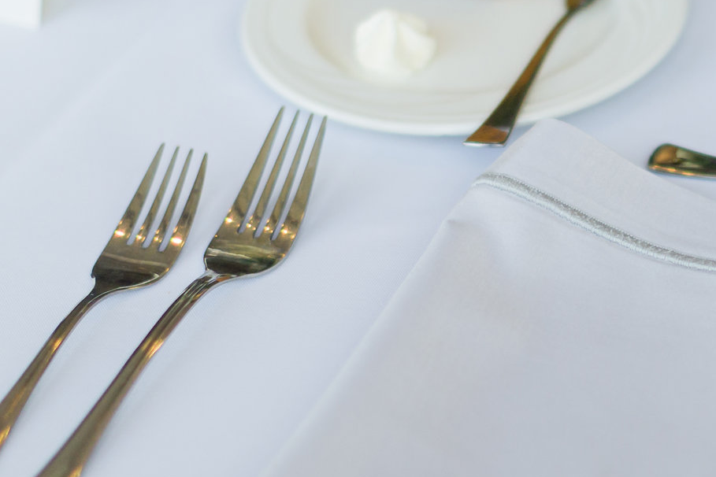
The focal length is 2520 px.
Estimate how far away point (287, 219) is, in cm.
86.1
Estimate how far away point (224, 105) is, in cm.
93.3
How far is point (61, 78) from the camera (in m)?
0.949
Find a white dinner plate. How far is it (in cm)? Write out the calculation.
Position in the image: (466, 37)
Edges: (242, 49), (683, 25)
Apparent span = √((683 − 242)² + (49 − 25)²) = 442 px
Physical span ≈ 16.7 cm
Distance from the camera = focal length × physical span / apparent span = 2520 × 16.7 / 442 = 95.2 cm
